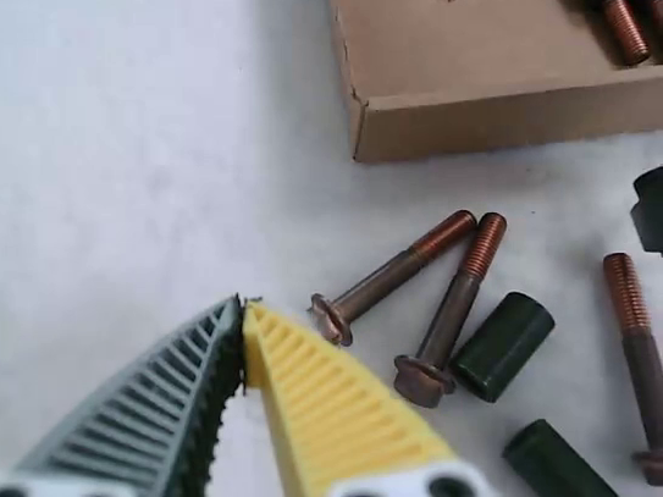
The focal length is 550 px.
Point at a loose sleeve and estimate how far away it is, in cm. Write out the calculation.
Pixel: (504, 346)
Opposite edges: (467, 387), (538, 302)
Apparent span = √((538 − 467)² + (387 − 302)²) = 111 px
Physical span ≈ 3.7 cm
Distance = focal length × physical span / apparent span = 550 × 3.7 / 111 = 18.3 cm
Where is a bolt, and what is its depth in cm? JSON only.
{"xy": [394, 275], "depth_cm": 20.0}
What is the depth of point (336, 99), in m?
0.24
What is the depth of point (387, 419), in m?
0.09
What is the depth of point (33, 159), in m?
0.24
